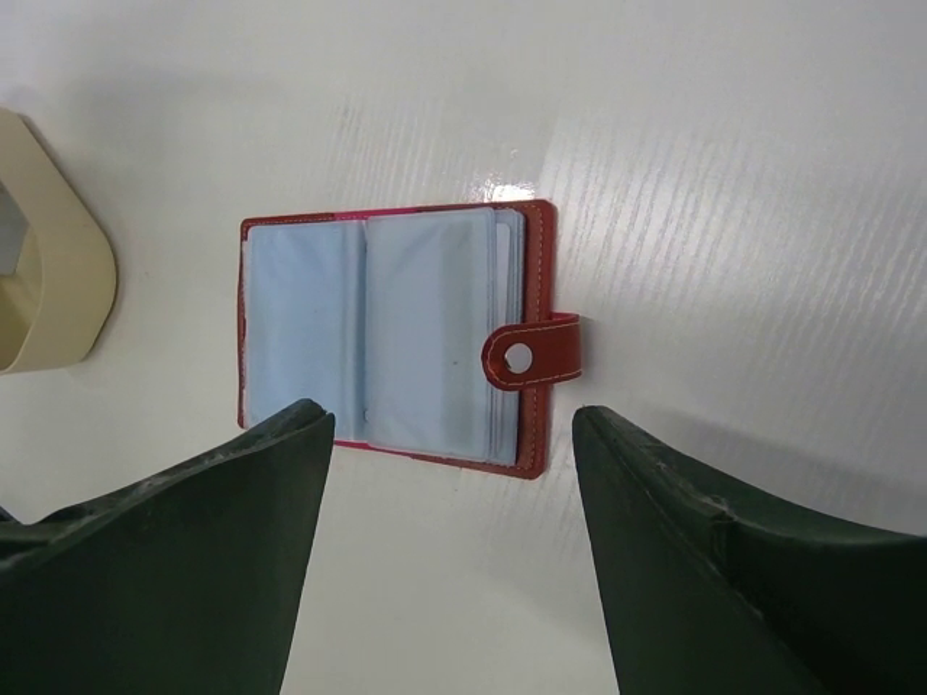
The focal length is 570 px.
What's the grasp width for the card holder near [374, 310]?
a: 100 mm
b: 49 mm
a
